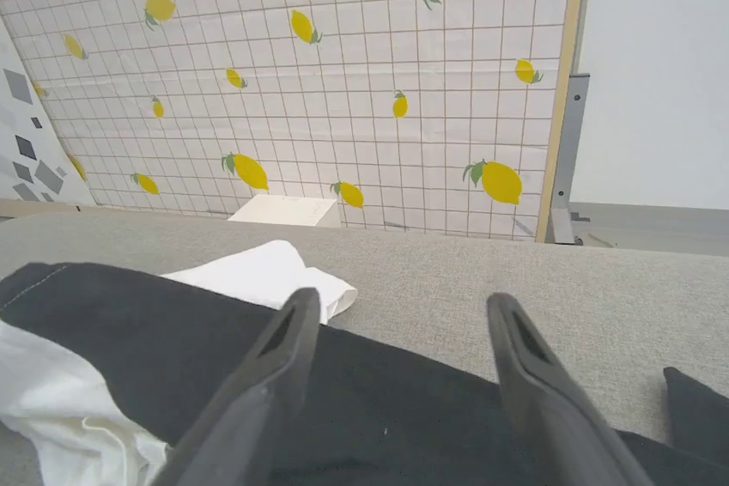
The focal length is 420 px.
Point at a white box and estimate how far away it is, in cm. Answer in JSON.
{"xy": [270, 209], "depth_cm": 99.6}
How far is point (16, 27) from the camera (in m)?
0.977
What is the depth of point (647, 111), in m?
0.877
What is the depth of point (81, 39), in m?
0.949
